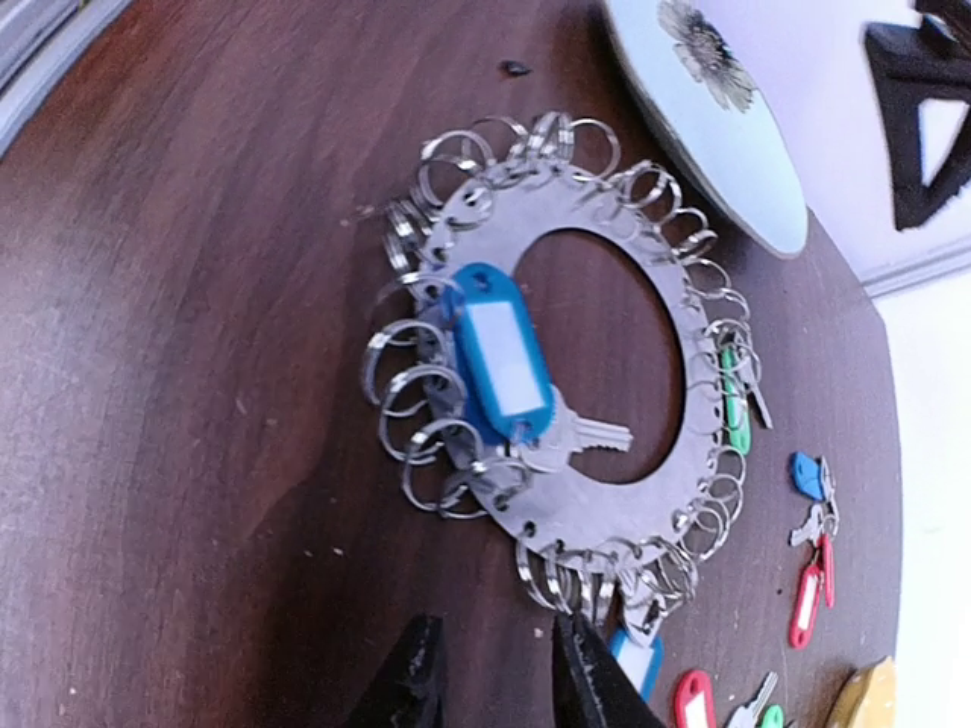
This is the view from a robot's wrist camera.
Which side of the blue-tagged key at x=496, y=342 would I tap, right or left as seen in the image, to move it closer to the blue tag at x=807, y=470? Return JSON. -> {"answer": "left"}
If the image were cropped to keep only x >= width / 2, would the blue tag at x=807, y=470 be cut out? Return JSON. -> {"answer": "no"}
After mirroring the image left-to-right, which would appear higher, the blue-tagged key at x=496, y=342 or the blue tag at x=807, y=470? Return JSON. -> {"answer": "the blue-tagged key"}
